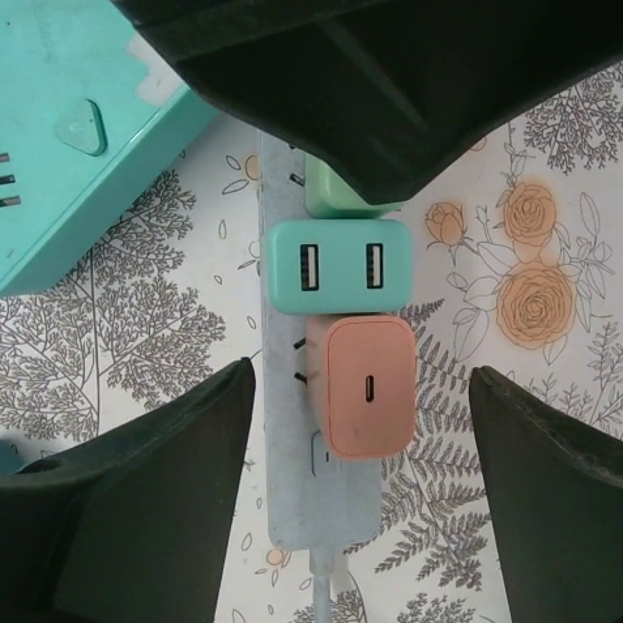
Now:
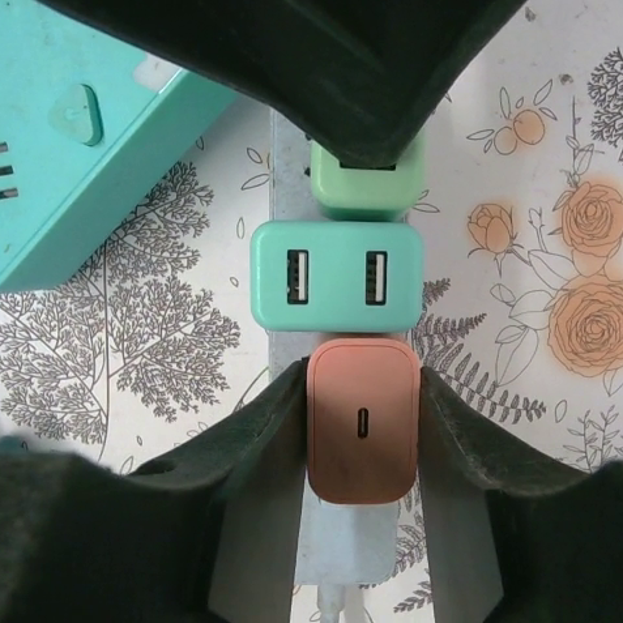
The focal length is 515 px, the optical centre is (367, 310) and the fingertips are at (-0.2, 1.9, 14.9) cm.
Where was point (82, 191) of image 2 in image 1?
[87, 198]
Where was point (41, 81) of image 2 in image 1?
[44, 96]
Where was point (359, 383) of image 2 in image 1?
[366, 354]
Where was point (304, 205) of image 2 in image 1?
[291, 206]
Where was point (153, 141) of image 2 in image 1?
[151, 151]
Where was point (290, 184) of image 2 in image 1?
[277, 189]
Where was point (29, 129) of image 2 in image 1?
[32, 141]
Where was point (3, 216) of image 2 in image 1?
[5, 223]
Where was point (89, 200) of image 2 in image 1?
[91, 206]
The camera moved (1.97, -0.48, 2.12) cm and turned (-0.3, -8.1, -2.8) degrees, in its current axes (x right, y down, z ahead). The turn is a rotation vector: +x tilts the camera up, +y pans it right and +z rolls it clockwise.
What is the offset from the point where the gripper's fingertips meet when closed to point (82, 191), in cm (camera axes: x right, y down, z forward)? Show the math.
Match in image 1: (87, 198)
Lens distortion: small
With the camera's turn undone = (87, 198) rotated by (0.3, 8.1, 2.8) degrees = (180, 191)
Shift in x = 180 - 82 = 98 px
Pixels from centre = 180 - 367 = -187 px
Depth = (focal length * move right - pixels from centre * move ahead) / shift = (515 * 1.97 - (-187) * 2.12) / 98 = (1014.55 - (-396.44)) / 98 = 1410.99 / 98 = 14.4 cm
Right of the camera = (x - centre x) * depth / focal length = (82 - 367) * 14.4 / 515 = -8.0 cm
Down from the camera = (y - centre y) * depth / focal length = (191 - 310) * 14.4 / 515 = -3.3 cm
From the fingertips = (right, down, depth) - fingertips = (-8.0, -3.3, 14.4) - (-0.2, 1.9, 14.9) = (-7.8, -5.2, -0.5) cm
Between the fingers? no
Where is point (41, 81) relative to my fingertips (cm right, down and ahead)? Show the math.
Match in image 1: (44, 96)
Lens distortion: small
With the camera's turn undone = (44, 96) rotated by (0.3, 8.1, 2.8) degrees = (147, 96)
Shift in x = 147 - 41 = 106 px
Pixels from centre = 147 - 367 = -220 px
Depth = (focal length * move right - pixels from centre * move ahead) / shift = (515 * 1.97 - (-220) * 2.12) / 106 = (1014.55 - (-466.4)) / 106 = 1480.95 / 106 = 14.0 cm
Right of the camera ~ -9.0 cm
Down from the camera ~ -6.3 cm
From the fingertips = (right, down, depth) - fingertips = (-9.0, -6.3, 14.0) - (-0.2, 1.9, 14.9) = (-8.8, -8.2, -0.9) cm
Between the fingers? no
